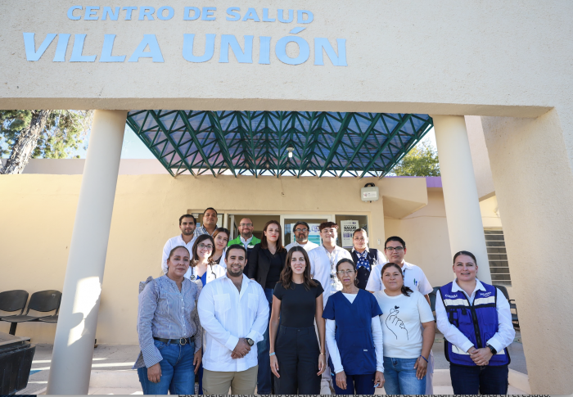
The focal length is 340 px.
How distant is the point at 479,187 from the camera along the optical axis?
798cm

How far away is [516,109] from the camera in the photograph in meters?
3.40

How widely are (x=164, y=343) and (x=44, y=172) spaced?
41.3 feet

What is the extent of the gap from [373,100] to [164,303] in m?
2.62

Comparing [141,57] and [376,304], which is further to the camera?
[141,57]

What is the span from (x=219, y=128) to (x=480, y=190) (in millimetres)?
6011

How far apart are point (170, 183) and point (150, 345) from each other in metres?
6.12

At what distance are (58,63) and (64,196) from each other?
17.9ft

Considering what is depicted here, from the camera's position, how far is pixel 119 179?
8.12 meters

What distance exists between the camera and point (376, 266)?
3527mm

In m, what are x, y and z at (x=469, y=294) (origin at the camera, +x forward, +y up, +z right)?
(2.81, -0.78, 1.50)

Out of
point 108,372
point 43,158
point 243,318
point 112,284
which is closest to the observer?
point 243,318

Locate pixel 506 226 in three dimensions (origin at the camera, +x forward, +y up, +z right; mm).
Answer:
(3842, -311, 2457)

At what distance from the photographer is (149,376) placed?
2.50 meters

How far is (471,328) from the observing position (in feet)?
8.81

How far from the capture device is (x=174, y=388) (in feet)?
8.72

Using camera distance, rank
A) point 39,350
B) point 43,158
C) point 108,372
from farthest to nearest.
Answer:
1. point 43,158
2. point 39,350
3. point 108,372

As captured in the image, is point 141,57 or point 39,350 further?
point 39,350

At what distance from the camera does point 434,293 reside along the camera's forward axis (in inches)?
330

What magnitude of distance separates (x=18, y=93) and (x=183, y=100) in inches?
61.1

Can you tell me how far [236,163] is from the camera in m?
8.35

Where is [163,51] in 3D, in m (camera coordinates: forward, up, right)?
(3.41, 1.46, -1.22)

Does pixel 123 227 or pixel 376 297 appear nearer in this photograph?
pixel 376 297
